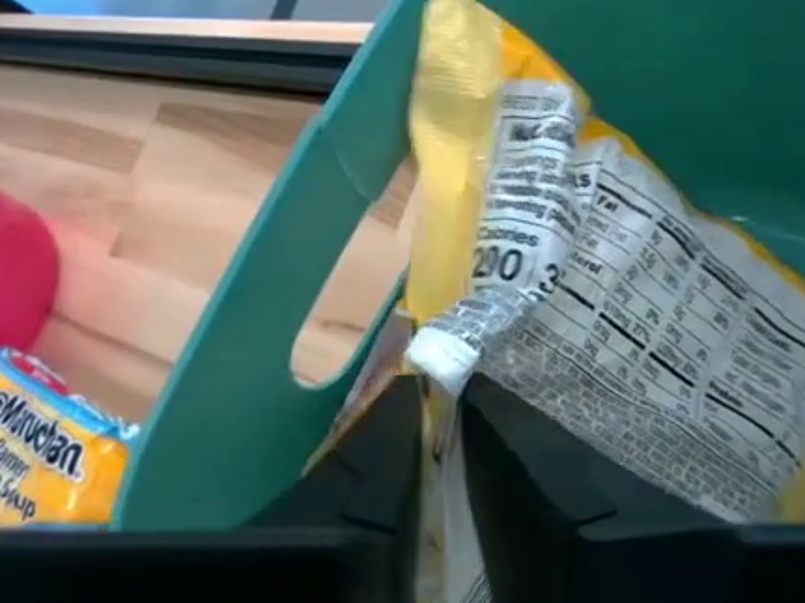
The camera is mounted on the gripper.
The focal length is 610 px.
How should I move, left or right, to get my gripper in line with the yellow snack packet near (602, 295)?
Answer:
right
